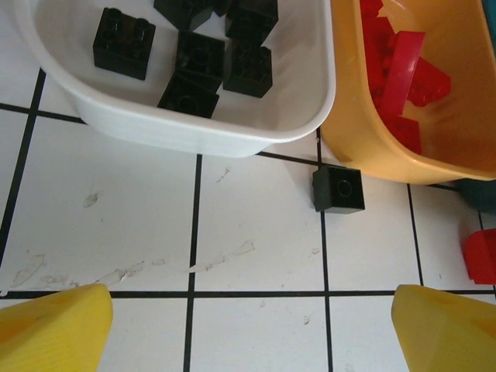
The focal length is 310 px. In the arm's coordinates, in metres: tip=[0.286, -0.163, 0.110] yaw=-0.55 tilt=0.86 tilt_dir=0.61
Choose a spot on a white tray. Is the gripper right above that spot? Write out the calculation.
White tray: at (114, 102)
Going straight down, the gripper lands at: (177, 291)
Gap right in the picture ≈ -0.048 m
Gap up in the picture ≈ 0.078 m
Picture right, in the arm's axes = (cos(yaw), sin(yaw)) = (cos(-0.55), sin(-0.55)) = (0.853, -0.523)
Picture up, in the arm's axes = (-sin(yaw), cos(yaw)) = (0.523, 0.853)
Move = gap right × picture right + gap up × picture up = -0.048 × (0.853, -0.523) + 0.078 × (0.523, 0.853) = (0.000, 0.092) m
Target = tip + move = (0.286, -0.163) + (0.000, 0.092) = (0.286, -0.071) m
Distance to move = √(0.000² + 0.092²) = 0.092 m
Lined up (within 0.02 m)? 0.092 ≥ 0.02, so no
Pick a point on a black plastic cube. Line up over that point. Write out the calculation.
Black plastic cube: at (122, 42)
Going straight down, the gripper lands at: (177, 291)
Gap right in the picture ≈ -0.050 m
Gap up in the picture ≈ 0.144 m
Picture right, in the arm's axes = (cos(yaw), sin(yaw)) = (cos(-0.55), sin(-0.55)) = (0.853, -0.523)
Picture up, in the arm's axes = (-sin(yaw), cos(yaw)) = (0.523, 0.853)
Move = gap right × picture right + gap up × picture up = -0.050 × (0.853, -0.523) + 0.144 × (0.523, 0.853) = (0.033, 0.149) m
Target = tip + move = (0.286, -0.163) + (0.033, 0.149) = (0.319, -0.014) m
Distance to move = √(0.033² + 0.149²) = 0.153 m
Lined up already (within 0.02 m)? 0.153 ≥ 0.02, so no
